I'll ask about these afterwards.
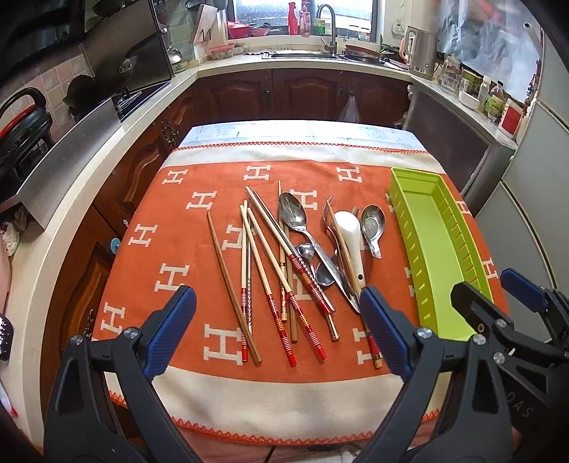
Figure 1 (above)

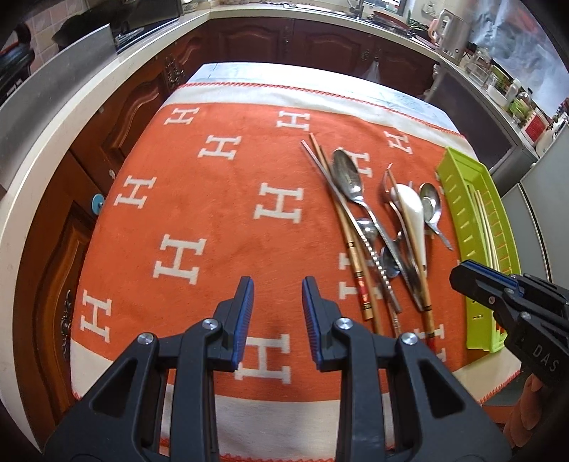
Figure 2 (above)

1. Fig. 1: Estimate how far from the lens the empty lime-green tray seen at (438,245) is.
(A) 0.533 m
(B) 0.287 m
B
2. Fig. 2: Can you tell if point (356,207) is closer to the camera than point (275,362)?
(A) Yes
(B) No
B
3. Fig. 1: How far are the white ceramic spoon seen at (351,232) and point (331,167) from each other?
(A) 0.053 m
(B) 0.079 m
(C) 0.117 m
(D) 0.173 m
D
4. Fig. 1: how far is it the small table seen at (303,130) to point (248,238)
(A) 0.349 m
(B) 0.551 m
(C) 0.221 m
A
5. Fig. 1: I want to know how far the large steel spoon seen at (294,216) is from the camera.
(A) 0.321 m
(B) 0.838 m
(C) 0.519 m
A
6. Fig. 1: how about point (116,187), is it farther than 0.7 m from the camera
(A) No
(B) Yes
A
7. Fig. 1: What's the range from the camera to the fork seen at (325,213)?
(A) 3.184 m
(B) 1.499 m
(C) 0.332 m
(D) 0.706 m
C
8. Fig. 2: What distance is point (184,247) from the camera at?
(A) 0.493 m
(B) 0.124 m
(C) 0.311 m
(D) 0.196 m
D
